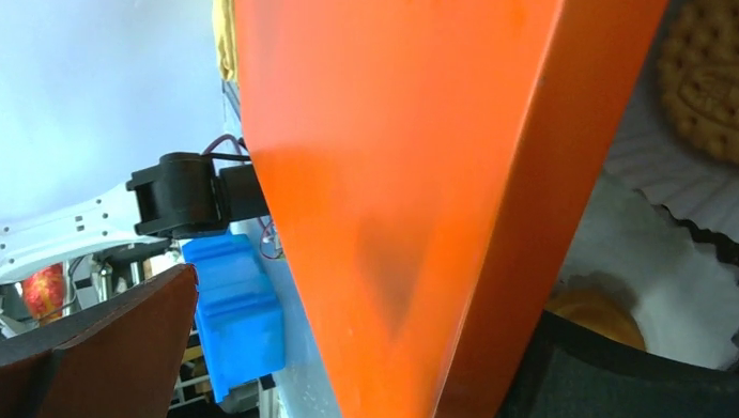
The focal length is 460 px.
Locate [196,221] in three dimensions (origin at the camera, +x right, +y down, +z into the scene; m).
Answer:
(-0.176, 0.013, 0.456)

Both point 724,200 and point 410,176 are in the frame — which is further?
point 724,200

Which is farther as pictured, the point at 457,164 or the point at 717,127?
the point at 717,127

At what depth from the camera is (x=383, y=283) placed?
0.376ft

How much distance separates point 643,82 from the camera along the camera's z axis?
0.13 meters

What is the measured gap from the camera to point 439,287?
89 millimetres

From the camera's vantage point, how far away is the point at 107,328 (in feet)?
0.29

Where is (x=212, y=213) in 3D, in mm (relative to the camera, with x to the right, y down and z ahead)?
(-165, 4, 471)

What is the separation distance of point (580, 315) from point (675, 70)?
86mm

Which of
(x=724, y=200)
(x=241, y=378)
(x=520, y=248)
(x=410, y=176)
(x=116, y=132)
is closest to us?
(x=520, y=248)

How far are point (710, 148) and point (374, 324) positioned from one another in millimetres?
97

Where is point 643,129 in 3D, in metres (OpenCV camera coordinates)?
(0.076, -0.022, 0.132)

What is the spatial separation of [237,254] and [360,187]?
0.63 m

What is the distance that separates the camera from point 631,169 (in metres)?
0.13

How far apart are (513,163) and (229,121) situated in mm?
759

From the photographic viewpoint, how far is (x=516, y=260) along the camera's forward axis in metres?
0.07

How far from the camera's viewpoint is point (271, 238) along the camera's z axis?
1.995 ft

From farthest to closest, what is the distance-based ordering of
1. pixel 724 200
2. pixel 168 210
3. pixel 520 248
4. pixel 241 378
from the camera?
pixel 241 378
pixel 168 210
pixel 724 200
pixel 520 248

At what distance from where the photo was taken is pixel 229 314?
618 millimetres

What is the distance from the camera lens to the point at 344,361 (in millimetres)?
155

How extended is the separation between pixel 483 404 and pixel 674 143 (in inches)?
3.51

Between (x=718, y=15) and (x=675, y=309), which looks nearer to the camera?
(x=718, y=15)

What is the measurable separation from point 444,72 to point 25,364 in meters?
0.08
